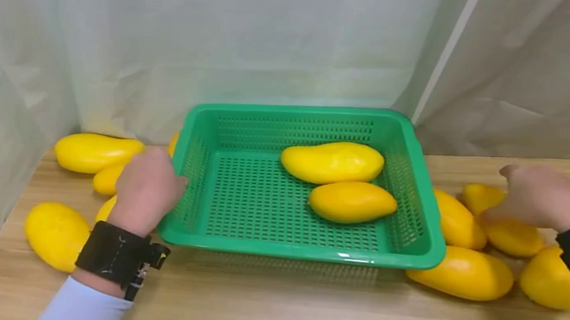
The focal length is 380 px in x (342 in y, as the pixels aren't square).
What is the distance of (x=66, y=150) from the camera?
0.613 meters

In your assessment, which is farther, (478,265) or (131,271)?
(478,265)

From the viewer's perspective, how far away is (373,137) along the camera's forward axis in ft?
2.176

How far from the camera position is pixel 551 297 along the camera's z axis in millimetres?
547

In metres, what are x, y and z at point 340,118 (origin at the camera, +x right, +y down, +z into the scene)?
(0.086, -0.074, 0.634)

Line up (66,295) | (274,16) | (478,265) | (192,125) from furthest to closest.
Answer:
(192,125) > (478,265) > (274,16) > (66,295)

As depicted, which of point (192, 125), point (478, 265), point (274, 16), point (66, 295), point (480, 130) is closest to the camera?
point (66, 295)

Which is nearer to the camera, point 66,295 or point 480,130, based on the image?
point 66,295

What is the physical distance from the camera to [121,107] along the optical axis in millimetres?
599

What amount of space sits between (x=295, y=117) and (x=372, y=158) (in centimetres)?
13.6

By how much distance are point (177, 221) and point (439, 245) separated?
1.044 feet

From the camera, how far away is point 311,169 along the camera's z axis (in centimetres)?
61.8

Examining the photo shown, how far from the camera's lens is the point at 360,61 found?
567 millimetres

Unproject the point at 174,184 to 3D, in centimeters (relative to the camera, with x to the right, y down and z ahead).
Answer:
(-13.0, 3.2, 44.3)

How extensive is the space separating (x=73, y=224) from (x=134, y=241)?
21.0 cm

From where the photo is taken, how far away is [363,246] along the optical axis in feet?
1.987

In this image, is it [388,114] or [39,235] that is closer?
[39,235]

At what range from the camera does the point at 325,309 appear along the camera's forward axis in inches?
21.71

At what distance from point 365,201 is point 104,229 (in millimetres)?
358

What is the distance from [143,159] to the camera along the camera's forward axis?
0.449 metres

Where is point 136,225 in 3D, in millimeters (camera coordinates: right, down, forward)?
(-155, 77, 396)

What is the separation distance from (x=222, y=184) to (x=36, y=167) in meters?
0.350

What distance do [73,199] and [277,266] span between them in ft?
1.147
